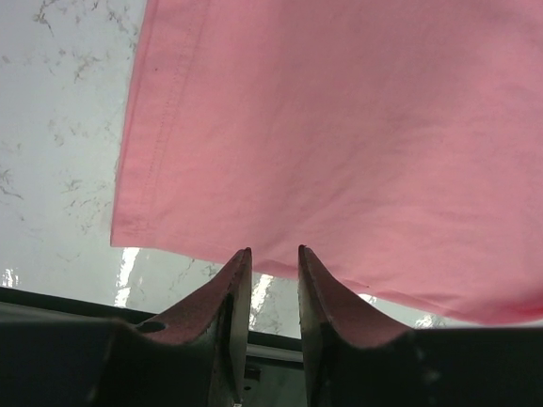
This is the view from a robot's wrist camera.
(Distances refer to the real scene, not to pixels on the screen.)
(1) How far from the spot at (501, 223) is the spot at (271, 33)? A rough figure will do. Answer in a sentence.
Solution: The actual distance between the spot at (271, 33) and the spot at (501, 223) is close to 22 cm.
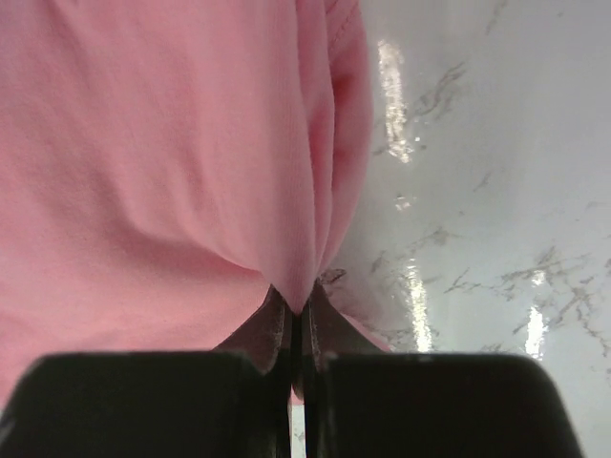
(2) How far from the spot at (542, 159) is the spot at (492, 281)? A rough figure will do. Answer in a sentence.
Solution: The actual distance between the spot at (492, 281) and the spot at (542, 159) is close to 6 cm.
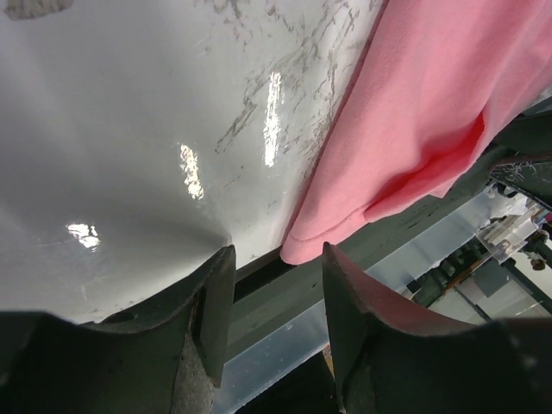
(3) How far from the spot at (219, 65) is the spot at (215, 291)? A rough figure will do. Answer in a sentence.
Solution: The actual distance between the spot at (215, 291) and the spot at (219, 65) is close to 6 cm.
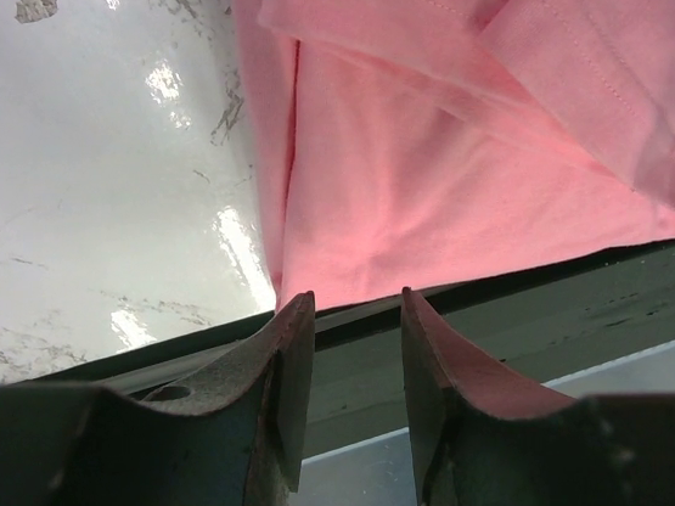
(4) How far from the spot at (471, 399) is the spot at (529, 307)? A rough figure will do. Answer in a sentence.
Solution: The actual distance between the spot at (529, 307) and the spot at (471, 399) is close to 21 cm.
